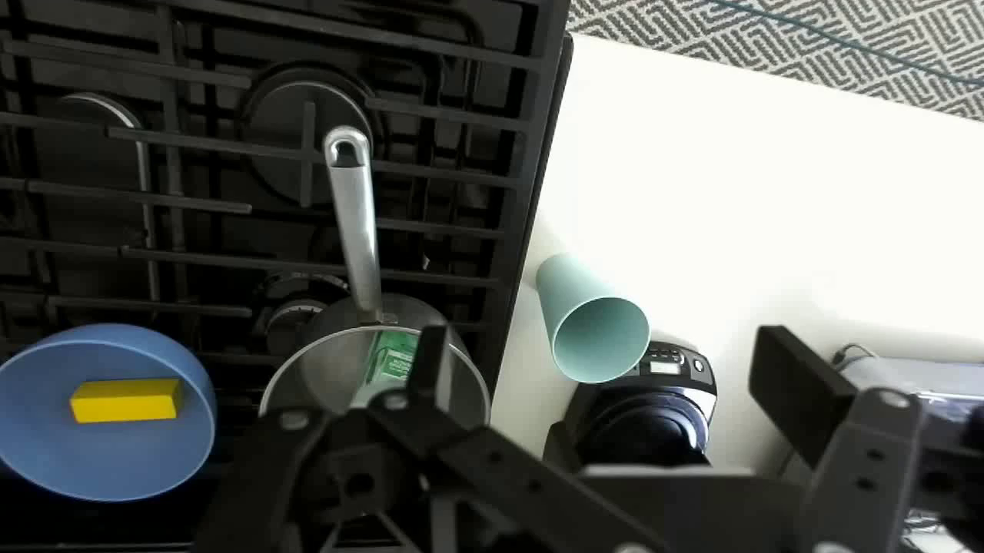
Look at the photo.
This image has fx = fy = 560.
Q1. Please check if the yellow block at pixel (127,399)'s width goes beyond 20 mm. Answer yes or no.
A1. yes

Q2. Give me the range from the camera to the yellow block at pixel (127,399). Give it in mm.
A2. about 505 mm

